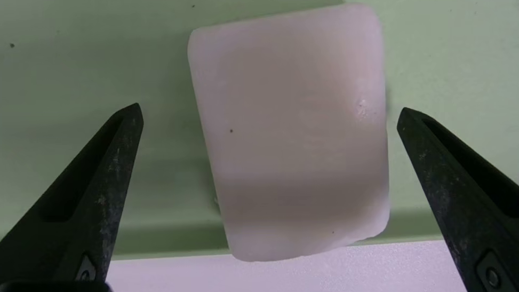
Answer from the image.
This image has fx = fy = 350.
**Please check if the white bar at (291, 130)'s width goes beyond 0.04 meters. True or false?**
true

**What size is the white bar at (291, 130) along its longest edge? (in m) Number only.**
0.082

